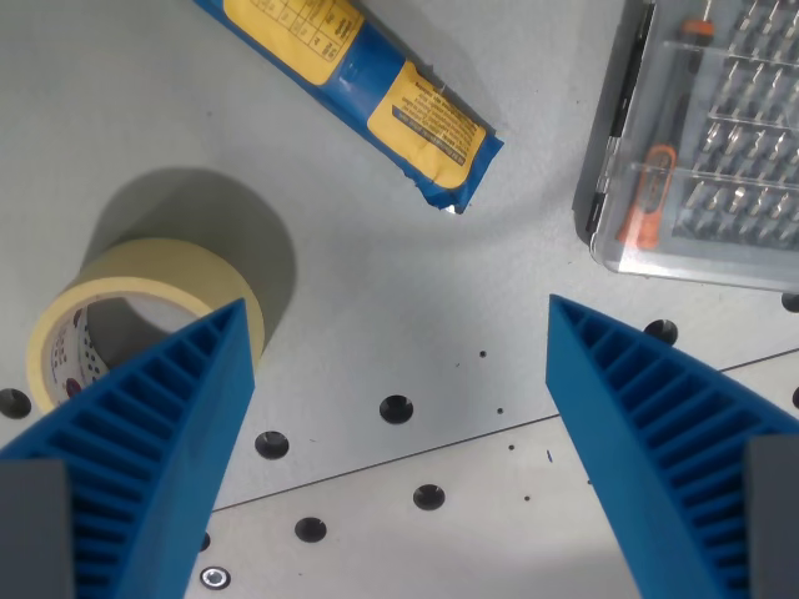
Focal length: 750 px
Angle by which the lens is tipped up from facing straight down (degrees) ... 24°
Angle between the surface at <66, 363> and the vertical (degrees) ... 3°
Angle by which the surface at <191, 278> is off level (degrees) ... 88°
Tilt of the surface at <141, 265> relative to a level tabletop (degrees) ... 90°
